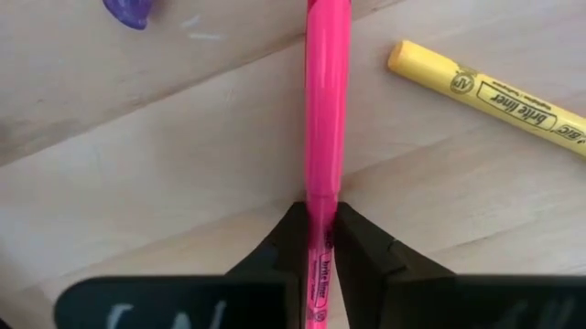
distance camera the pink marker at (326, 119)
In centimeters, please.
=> 8.3 centimeters
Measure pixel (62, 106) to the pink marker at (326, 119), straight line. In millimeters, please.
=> 82 millimeters
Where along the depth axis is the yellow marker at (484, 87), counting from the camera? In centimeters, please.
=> 8.5 centimeters
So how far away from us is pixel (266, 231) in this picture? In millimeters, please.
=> 111 millimeters
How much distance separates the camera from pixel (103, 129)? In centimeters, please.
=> 9.5 centimeters
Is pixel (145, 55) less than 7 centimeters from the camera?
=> nope
